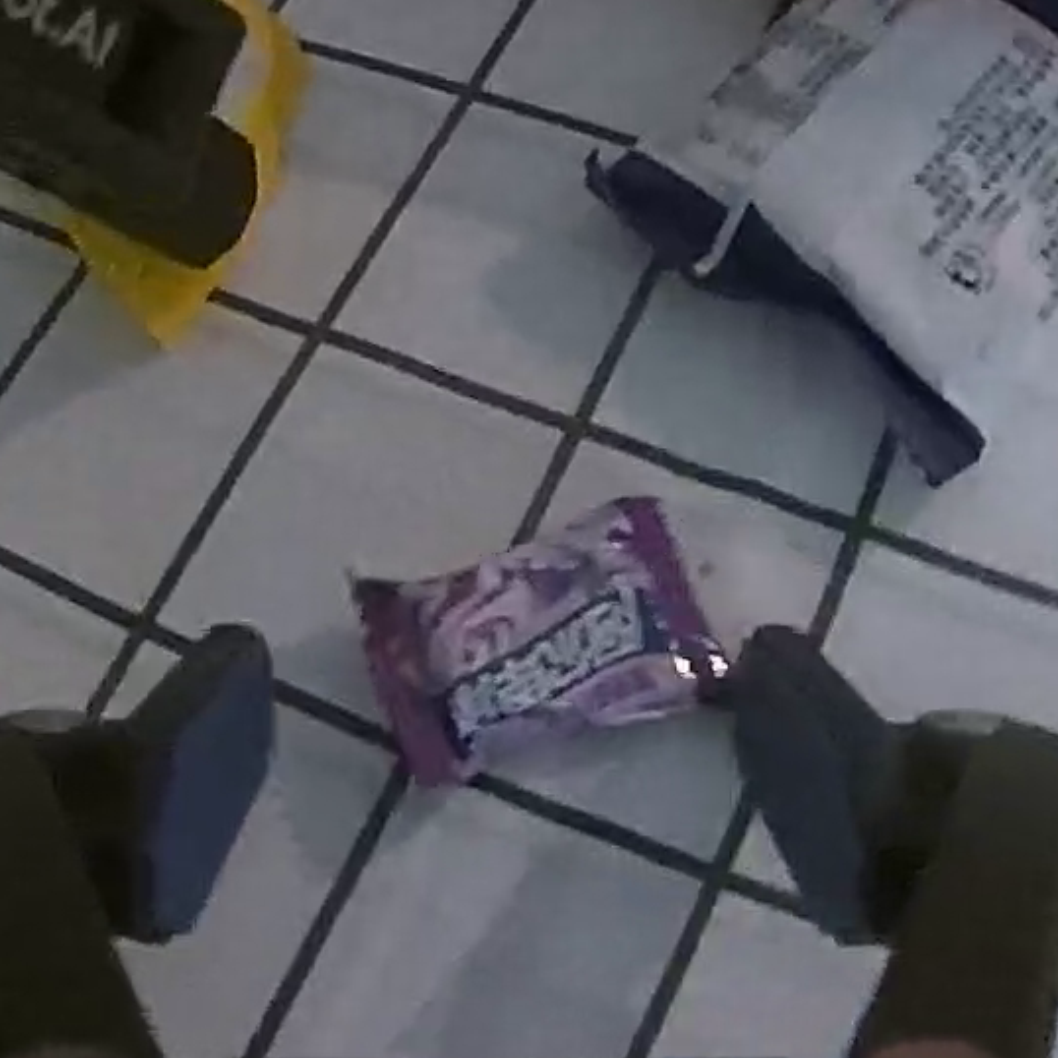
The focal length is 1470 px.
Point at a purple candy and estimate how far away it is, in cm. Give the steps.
Pixel: (567, 634)
Edges: (378, 689), (696, 590)
Size in the image = √((696 − 378)² + (689 − 590)²) = 333 px
True size ≈ 3.9 cm
Depth = focal length × true size ÷ size in the image = 1470 × 3.9 ÷ 333 = 17.2 cm
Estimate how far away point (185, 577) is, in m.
0.183
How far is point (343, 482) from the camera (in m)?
0.190
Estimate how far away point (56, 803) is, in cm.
8.2
